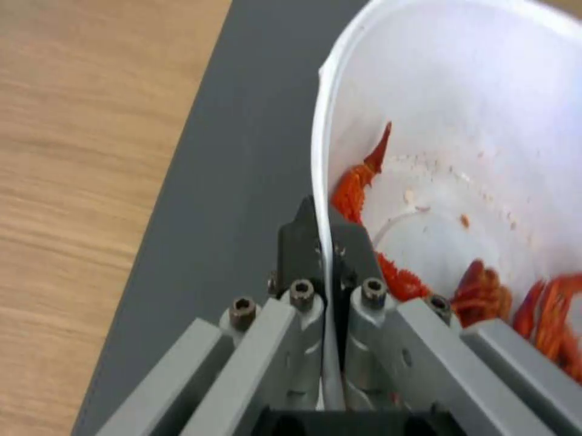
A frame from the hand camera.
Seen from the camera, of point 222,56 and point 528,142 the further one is point 222,56.
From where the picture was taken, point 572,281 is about 0.185 m away.
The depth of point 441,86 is 0.204 m.
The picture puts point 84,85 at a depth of 0.260 m.
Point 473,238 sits 0.216 m from the camera.
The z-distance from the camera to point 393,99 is 0.202 m.
